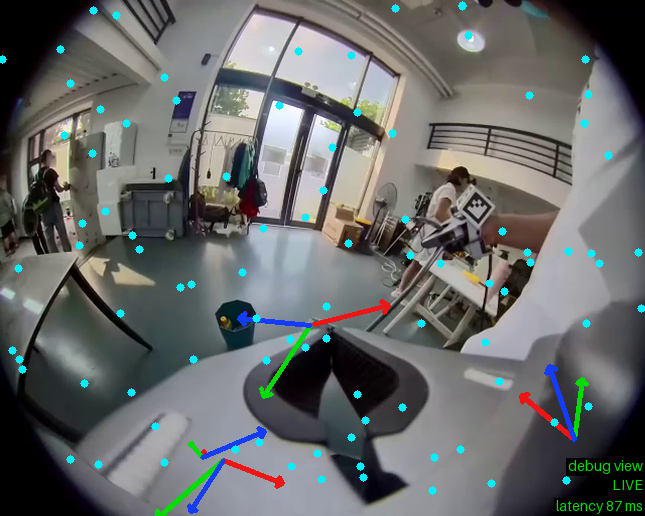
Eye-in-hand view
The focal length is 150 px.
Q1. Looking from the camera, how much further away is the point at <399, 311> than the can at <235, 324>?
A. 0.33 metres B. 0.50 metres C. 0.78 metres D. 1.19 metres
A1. C

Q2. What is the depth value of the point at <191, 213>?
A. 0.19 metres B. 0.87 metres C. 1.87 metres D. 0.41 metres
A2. C

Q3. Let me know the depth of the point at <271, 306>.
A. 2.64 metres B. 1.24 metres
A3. B

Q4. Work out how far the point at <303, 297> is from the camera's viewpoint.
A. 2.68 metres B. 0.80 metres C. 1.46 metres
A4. C

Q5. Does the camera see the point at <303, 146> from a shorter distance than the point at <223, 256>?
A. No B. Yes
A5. A

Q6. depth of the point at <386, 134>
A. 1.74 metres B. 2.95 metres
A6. B

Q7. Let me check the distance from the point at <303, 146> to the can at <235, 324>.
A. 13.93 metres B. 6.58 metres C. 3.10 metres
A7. C

